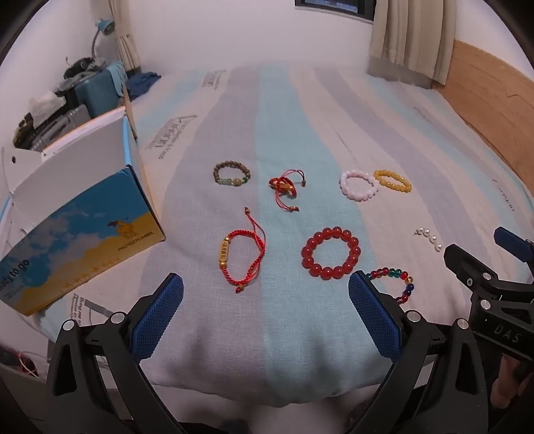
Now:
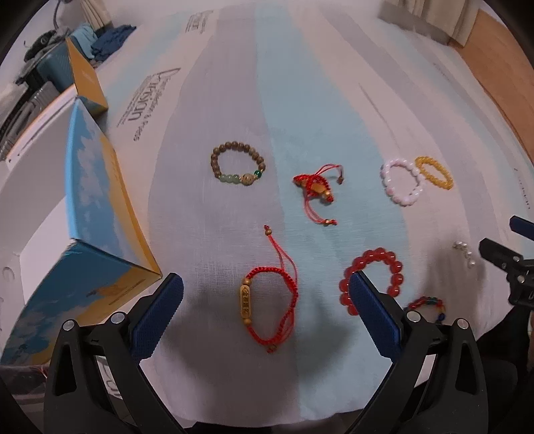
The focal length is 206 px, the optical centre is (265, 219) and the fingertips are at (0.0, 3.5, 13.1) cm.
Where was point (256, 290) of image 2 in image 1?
[233, 245]
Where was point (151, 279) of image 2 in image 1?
[157, 236]
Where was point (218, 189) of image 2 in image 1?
[216, 188]
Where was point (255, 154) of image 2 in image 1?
[244, 168]
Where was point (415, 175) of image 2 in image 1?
[371, 182]
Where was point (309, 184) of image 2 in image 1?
[279, 184]
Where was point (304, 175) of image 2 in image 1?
[275, 178]
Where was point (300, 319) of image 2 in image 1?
[267, 271]
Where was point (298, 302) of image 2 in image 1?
[266, 257]
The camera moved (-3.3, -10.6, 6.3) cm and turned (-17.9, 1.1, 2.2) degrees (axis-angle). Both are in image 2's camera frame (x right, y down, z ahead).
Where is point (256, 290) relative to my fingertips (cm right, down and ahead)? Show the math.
Match in image 1: (233, 245)
Lens distortion: small
With the camera's turn undone = (233, 245) rotated by (17.9, -1.1, -2.2) degrees = (228, 181)
Shift in y = 181 - 290 = -109 px
Pixels from centre = 181 - 219 = -38 px
Depth = (focal length * move down - pixels from centre * move ahead) / shift = (206 * (-10.6) - (-38) * 6.3) / (-109) = (-2183.6 - (-239.4)) / (-109) = -1944.2 / (-109) = 17.8 cm
Right of the camera ~ -0.8 cm
Down from the camera ~ 6.4 cm
From the fingertips = (right, down, depth) - fingertips = (-0.8, 6.4, 17.8) - (0.0, 3.5, 13.1) = (-0.8, 2.9, 4.7) cm
Is that point where the fingertips would close? no
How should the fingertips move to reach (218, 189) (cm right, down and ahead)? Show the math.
Match in image 1: (216, 188)
Lens distortion: small
With the camera's turn undone = (216, 188) rotated by (17.9, -1.1, -2.2) degrees = (204, 118)
Shift in y = 118 - 189 = -71 px
Pixels from centre = 118 - 219 = -101 px
Depth = (focal length * move down - pixels from centre * move ahead) / shift = (206 * (-10.6) - (-101) * 6.3) / (-71) = (-2183.6 - (-636.3)) / (-71) = -1547.3 / (-71) = 21.8 cm
Right of the camera ~ -5.1 cm
Down from the camera ~ -3.3 cm
From the fingertips = (right, down, depth) - fingertips = (-5.1, -3.3, 21.8) - (0.0, 3.5, 13.1) = (-5.1, -6.8, 8.7) cm
Is that point where the fingertips would close? no
